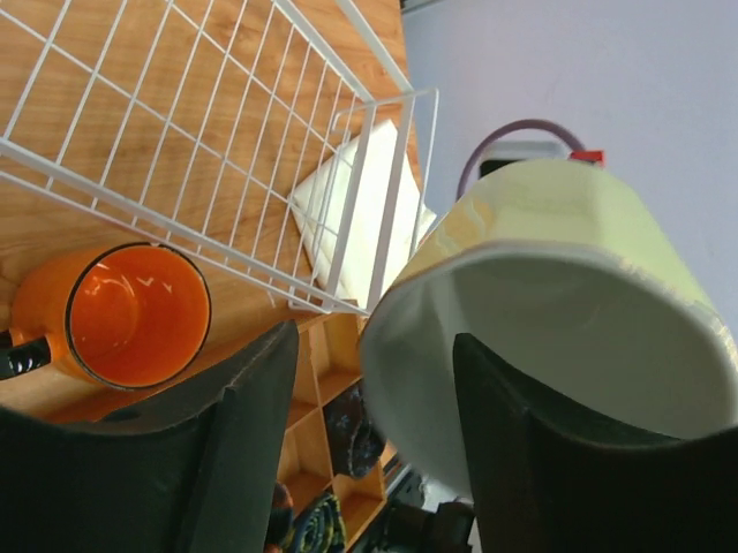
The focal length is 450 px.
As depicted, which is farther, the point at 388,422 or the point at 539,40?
the point at 539,40

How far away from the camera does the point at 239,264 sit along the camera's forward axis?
1.416ft

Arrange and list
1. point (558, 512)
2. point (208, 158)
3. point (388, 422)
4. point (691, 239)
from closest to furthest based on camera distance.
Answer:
point (558, 512) → point (388, 422) → point (208, 158) → point (691, 239)

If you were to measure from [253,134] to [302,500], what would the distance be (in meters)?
0.374

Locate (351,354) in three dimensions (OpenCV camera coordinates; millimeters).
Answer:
(-29, 85, 522)

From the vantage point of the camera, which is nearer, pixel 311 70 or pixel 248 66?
pixel 248 66

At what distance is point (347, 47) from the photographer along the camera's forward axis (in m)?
0.583

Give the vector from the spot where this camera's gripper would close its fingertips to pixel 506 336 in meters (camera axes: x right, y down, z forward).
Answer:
(0.048, 0.002, 0.014)

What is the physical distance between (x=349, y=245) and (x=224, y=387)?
1.549ft

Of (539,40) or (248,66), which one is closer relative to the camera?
(248,66)

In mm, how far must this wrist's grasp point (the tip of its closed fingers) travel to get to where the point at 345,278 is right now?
400

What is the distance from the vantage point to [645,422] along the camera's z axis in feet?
0.416

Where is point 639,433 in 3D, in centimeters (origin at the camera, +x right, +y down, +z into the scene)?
(4.0, 2.3, 6.8)

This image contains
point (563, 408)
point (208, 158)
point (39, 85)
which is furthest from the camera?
point (208, 158)

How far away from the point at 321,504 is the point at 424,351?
1.193ft

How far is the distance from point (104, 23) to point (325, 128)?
256 mm

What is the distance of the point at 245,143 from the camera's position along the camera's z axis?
1.442 ft

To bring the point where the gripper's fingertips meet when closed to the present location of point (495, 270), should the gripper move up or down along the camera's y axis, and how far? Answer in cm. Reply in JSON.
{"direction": "up", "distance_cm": 2.2}

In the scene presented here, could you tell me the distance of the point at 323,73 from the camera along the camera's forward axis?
1.736 ft

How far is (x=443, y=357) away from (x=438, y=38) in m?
0.741

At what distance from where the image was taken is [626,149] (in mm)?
648

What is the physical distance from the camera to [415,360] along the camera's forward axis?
144mm

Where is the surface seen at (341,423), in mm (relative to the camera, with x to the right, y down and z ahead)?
(-35, 146, 459)

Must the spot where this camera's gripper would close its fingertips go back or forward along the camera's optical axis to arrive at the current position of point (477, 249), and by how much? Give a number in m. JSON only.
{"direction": "back", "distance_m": 0.051}

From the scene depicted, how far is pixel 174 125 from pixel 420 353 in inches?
12.67

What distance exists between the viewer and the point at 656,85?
2.006ft

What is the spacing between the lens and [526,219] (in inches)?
4.28
